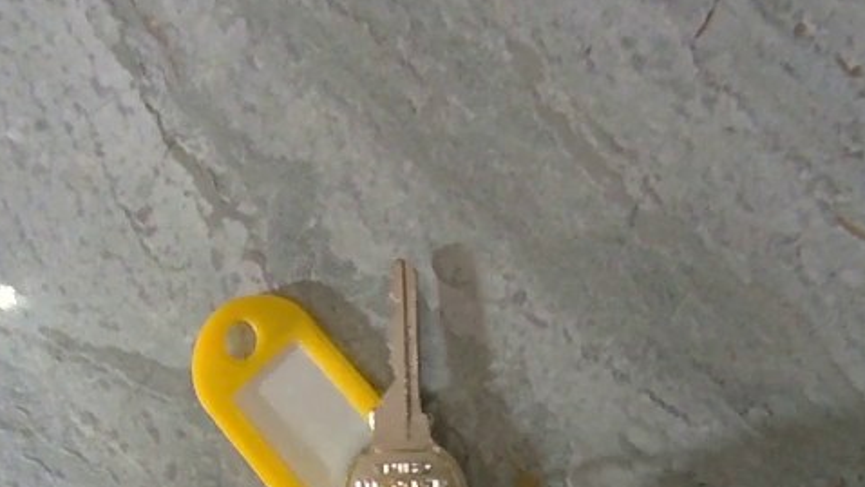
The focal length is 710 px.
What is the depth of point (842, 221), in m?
0.089
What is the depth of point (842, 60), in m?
0.089
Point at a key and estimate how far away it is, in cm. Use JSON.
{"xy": [408, 478], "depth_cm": 10.2}
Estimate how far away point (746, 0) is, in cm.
9.3
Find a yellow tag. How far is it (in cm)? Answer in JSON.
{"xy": [277, 388], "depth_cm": 11.1}
